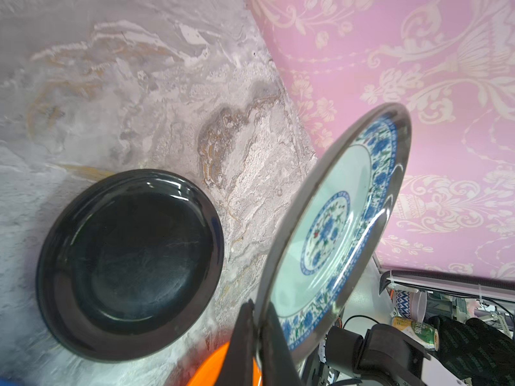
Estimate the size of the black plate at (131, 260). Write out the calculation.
Real span ≈ 14.7 cm
Edge pixels: (69, 204), (190, 325)
Span in the image = √((190 - 69)² + (325 - 204)²) = 171 px
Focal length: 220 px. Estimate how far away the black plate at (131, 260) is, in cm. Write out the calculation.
Depth = focal length · real span / span in the image = 220 · 14.7 / 171 = 18.9 cm
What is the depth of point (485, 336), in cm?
202.9
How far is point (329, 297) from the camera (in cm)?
16.3
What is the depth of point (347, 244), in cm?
16.6
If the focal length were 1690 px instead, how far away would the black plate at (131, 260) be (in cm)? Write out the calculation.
Depth = focal length · real span / span in the image = 1690 · 14.7 / 171 = 145.3 cm
